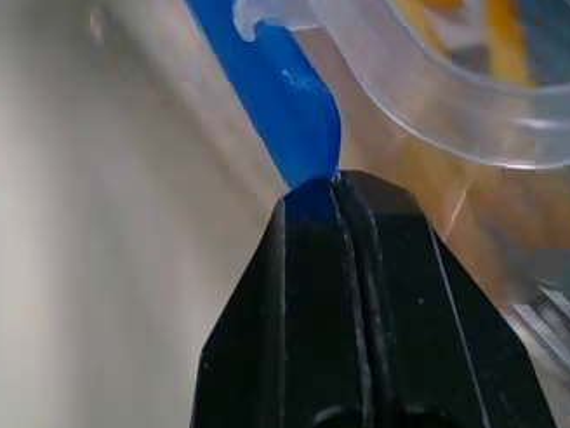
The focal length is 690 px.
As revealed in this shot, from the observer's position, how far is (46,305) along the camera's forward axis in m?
0.18

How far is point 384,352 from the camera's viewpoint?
6.1cm

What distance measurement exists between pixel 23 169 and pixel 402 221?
16.7 cm

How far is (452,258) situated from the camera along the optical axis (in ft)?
0.24

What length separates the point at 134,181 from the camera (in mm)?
217

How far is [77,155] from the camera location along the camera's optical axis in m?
0.22

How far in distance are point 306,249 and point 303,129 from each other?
0.101 ft

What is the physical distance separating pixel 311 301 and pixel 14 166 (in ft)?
0.56

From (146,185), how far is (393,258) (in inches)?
6.23

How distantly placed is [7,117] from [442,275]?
0.639 feet

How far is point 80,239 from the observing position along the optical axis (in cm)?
19.9

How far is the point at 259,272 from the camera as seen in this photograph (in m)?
0.07

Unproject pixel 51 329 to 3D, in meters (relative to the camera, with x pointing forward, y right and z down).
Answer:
(0.179, -0.059, 0.029)

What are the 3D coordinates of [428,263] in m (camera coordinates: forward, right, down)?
(0.069, 0.014, 0.005)

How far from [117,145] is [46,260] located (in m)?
0.05

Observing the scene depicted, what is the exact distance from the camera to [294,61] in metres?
0.10

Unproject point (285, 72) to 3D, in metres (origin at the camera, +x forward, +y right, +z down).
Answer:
(0.100, 0.000, -0.021)

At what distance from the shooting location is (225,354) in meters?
0.07
